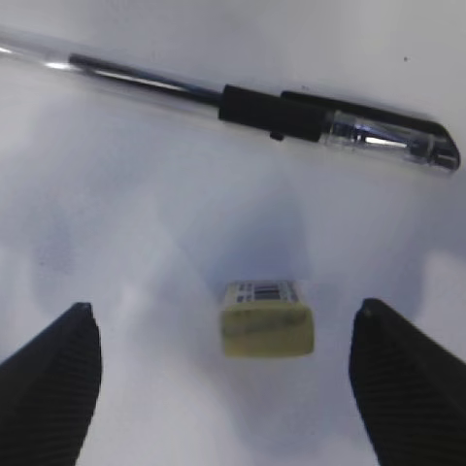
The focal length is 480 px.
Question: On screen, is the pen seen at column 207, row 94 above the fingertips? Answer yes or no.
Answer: Yes.

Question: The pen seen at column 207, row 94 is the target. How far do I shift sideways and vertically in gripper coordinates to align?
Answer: Left: 0.4 cm, then up: 4.8 cm.

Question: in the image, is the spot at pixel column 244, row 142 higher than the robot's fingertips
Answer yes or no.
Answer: Yes.

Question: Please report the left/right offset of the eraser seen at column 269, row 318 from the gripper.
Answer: Right: 1.1 cm.

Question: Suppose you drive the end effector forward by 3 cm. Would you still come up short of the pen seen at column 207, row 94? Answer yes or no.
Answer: Yes.

